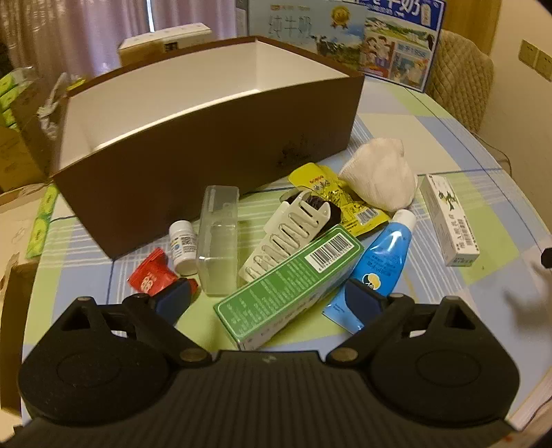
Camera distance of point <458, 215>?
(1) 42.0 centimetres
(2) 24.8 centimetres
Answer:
2
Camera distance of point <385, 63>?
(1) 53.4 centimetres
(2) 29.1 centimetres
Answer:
1
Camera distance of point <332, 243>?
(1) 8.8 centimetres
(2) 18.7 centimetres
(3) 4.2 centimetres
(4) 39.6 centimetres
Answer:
2
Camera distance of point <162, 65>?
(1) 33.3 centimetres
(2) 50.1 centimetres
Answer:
1
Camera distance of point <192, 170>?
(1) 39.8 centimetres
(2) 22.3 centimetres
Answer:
2
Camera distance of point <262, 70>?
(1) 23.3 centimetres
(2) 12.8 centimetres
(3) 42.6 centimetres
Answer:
3
